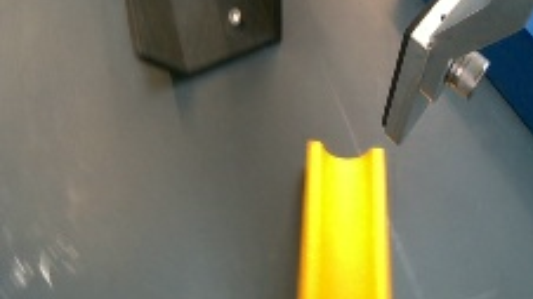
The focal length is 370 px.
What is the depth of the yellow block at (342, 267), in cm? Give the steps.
Physical span ≈ 4.9 cm
Endpoints: (300, 267), (390, 267)
Span in the image = 390 - 300 = 90 px
Depth = focal length × physical span / span in the image = 370 × 4.9 / 90 = 20.1 cm
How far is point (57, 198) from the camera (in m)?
0.241
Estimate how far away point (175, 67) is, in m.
0.269
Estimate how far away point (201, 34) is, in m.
0.291
